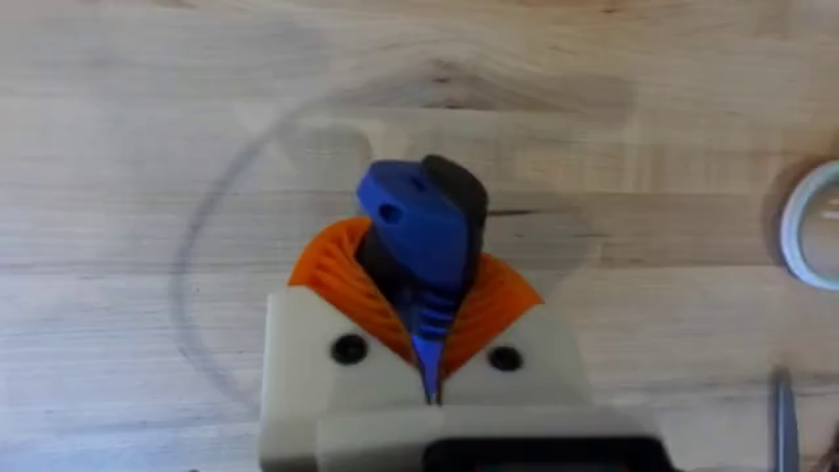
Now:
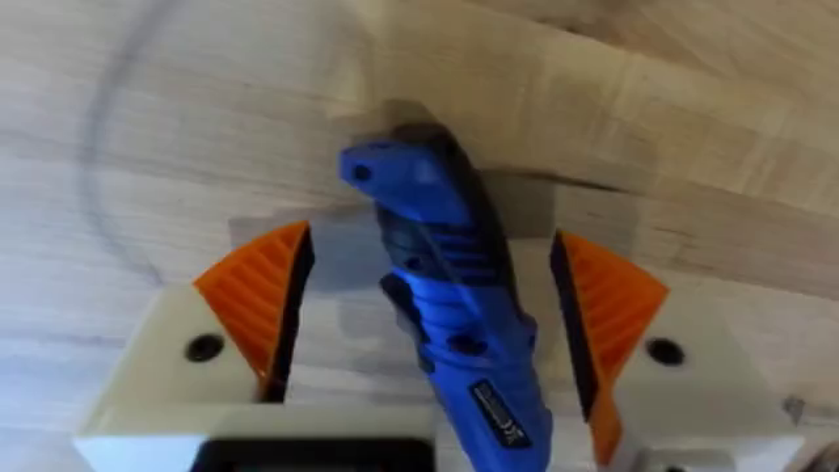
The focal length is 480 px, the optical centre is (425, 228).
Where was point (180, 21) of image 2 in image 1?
[185, 164]
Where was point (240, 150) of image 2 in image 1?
[237, 242]
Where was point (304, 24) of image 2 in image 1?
[267, 146]
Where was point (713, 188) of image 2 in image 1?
[609, 193]
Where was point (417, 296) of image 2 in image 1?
moved
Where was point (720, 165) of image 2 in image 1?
[606, 175]
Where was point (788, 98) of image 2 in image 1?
[636, 115]
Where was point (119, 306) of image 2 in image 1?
[163, 387]
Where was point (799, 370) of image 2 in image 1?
[768, 338]
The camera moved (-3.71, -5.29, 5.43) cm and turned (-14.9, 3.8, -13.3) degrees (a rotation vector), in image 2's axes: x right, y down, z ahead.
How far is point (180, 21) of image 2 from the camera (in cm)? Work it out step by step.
In image 1: (185, 164)
Lens distortion: small
Corrected for the turn = (185, 164) rotated by (14.9, -3.8, 13.3) degrees = (159, -42)
Shift in y = -42 − 21 = -63 px
Pixels from centre = -42 − 228 = -270 px
Depth = (focal length × move down − pixels from centre × move ahead) / shift = (480 × (-5.29) − (-270) × 5.43) / (-63) = (-2539.2 − (-1466.1)) / (-63) = -1073.1 / (-63) = 17.0 cm
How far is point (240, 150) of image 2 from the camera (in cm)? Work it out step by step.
In image 1: (237, 242)
Lens distortion: small
Corrected for the turn = (237, 242) rotated by (14.9, -3.8, 13.3) degrees = (208, 63)
Shift in y = 63 − 150 = -87 px
Pixels from centre = 63 − 228 = -165 px
Depth = (focal length × move down − pixels from centre × move ahead) / shift = (480 × (-5.29) − (-165) × 5.43) / (-87) = (-2539.2 − (-895.95)) / (-87) = -1643.25 / (-87) = 18.9 cm
